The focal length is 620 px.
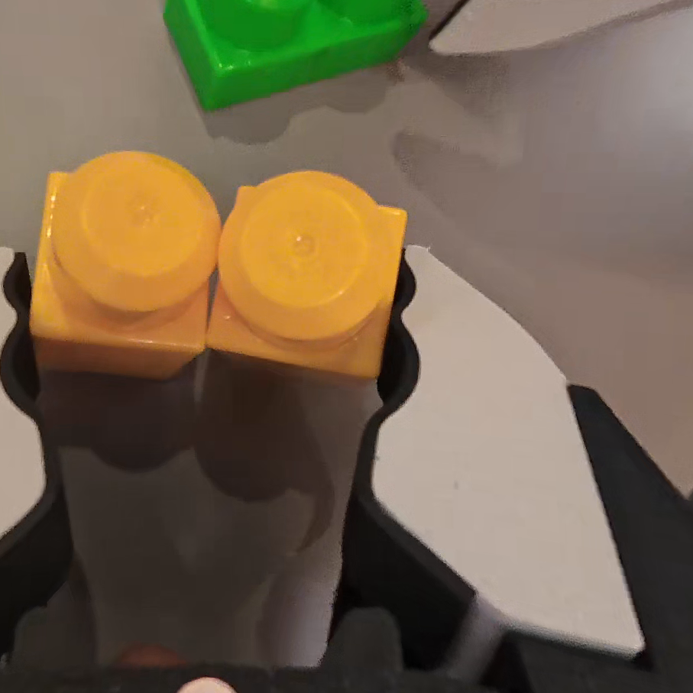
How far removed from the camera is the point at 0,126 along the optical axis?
13.3 cm

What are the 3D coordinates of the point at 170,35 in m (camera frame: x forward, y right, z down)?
(0.155, -0.049, -0.085)

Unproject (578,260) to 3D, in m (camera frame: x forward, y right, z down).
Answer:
(0.197, 0.064, -0.026)

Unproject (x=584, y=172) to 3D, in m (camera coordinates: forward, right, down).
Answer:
(0.203, 0.068, -0.054)

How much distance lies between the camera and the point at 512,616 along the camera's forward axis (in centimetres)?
6.8

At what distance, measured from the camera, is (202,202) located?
0.298 ft

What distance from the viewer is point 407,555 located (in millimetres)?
72

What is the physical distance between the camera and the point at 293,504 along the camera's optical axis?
151 millimetres

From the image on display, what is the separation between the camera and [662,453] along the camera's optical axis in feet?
0.647

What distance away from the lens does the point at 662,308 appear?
206 mm

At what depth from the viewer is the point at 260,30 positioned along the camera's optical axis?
5.38 inches

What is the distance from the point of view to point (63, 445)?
13.1cm
